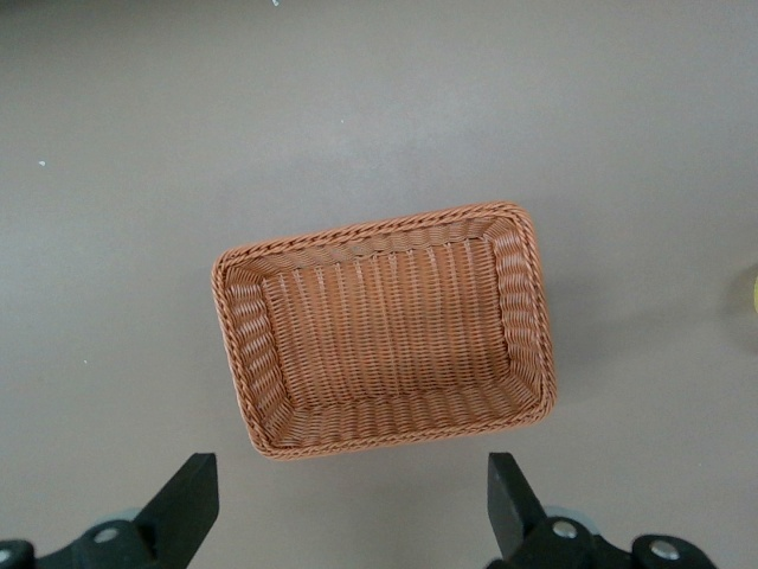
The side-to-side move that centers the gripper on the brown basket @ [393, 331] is 2.3 centimeters right.
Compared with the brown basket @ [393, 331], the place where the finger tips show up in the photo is lower.
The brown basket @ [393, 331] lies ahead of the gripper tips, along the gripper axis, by 38.0 centimeters.
